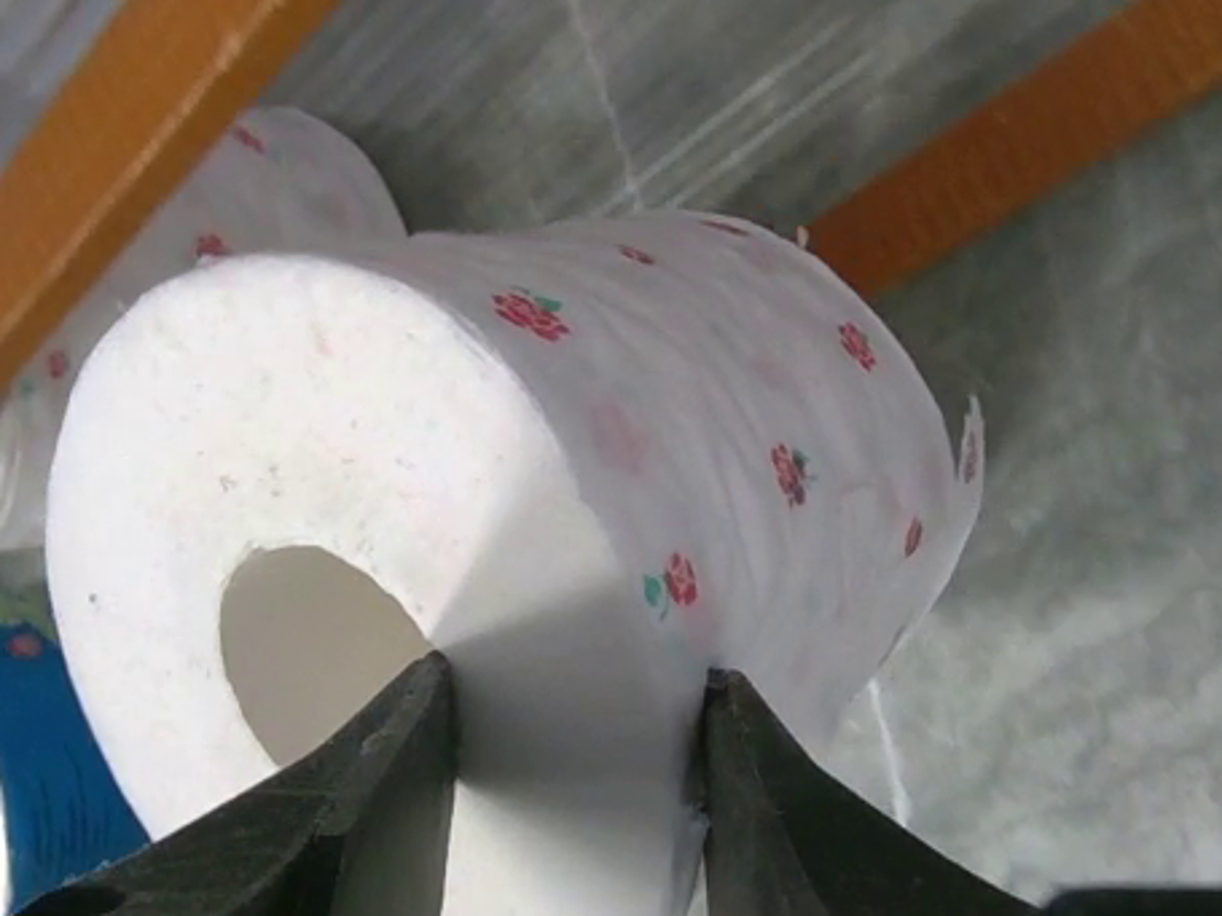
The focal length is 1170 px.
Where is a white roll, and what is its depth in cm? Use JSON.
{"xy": [557, 452], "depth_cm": 12.4}
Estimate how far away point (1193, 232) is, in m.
0.230
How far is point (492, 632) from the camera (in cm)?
13.6
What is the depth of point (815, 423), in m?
0.166
